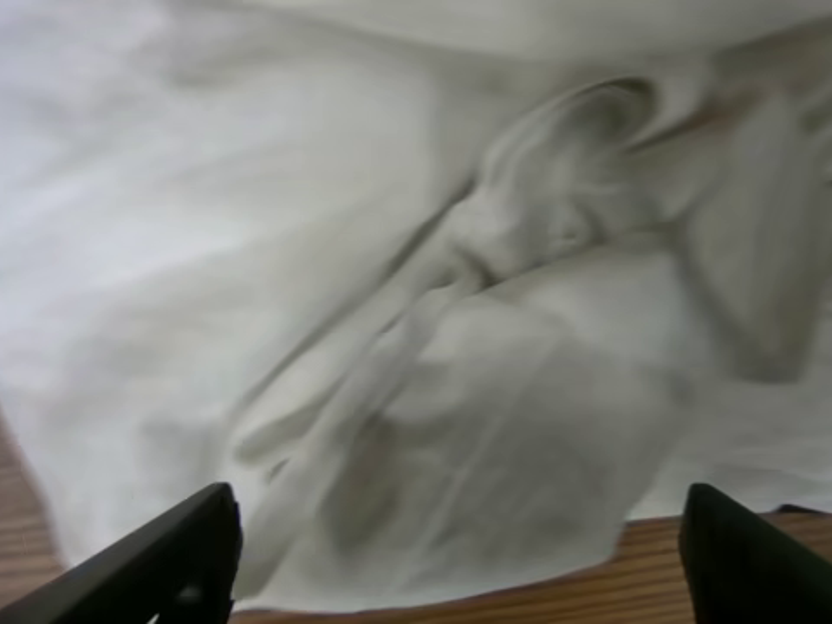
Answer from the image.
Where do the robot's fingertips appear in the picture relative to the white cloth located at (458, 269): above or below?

below

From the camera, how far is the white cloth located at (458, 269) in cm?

~16.1 centimetres

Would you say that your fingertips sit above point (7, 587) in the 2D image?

yes

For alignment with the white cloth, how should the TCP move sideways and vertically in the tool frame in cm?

left 0.1 centimetres, then up 1.3 centimetres

